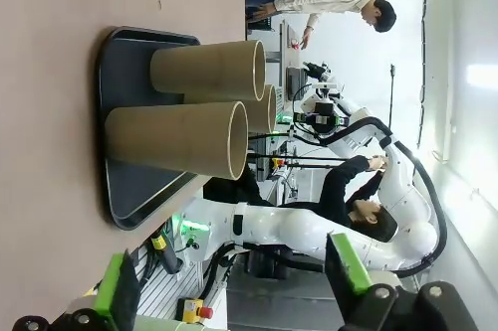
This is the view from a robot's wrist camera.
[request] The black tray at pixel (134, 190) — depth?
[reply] about 0.479 m
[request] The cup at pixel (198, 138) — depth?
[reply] about 0.365 m
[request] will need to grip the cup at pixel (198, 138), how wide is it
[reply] about 0.070 m
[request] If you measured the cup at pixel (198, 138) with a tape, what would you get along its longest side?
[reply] about 0.168 m
